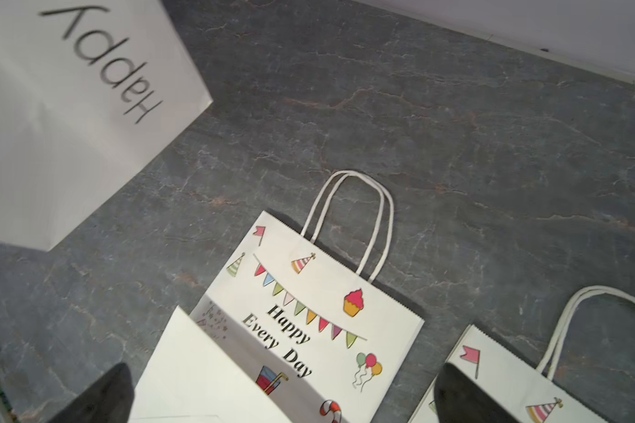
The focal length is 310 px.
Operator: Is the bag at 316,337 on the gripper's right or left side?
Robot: Right
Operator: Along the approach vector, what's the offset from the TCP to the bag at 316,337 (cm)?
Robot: 17.0 cm
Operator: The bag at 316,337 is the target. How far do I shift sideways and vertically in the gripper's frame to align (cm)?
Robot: Right by 3.6 cm; down by 16.8 cm
